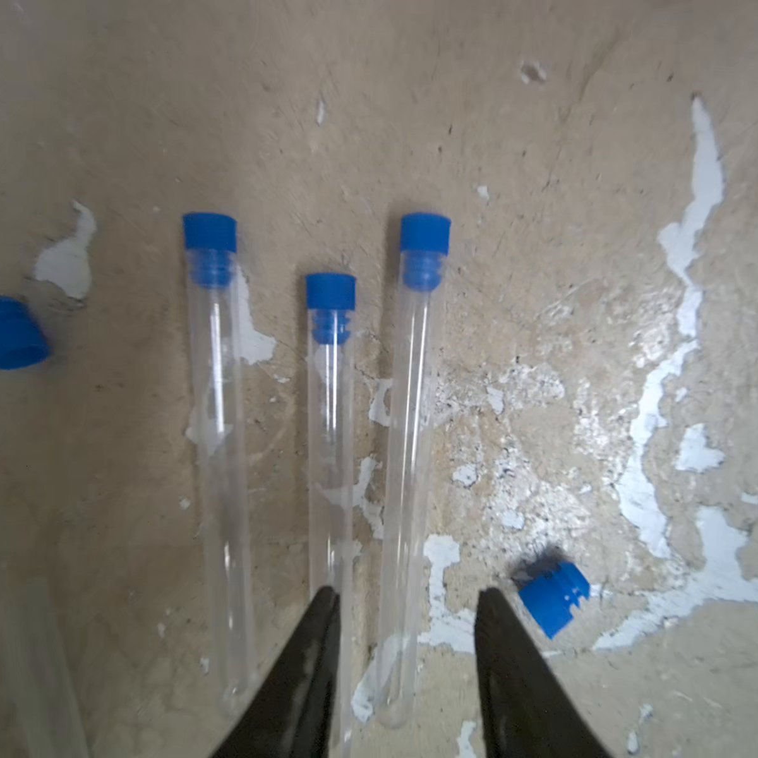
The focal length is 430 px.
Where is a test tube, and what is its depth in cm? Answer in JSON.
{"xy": [210, 230], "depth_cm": 13.3}
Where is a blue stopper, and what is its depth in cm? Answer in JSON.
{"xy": [12, 338], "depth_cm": 14.0}
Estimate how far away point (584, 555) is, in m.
0.15
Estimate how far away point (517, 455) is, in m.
0.15
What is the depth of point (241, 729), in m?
0.06
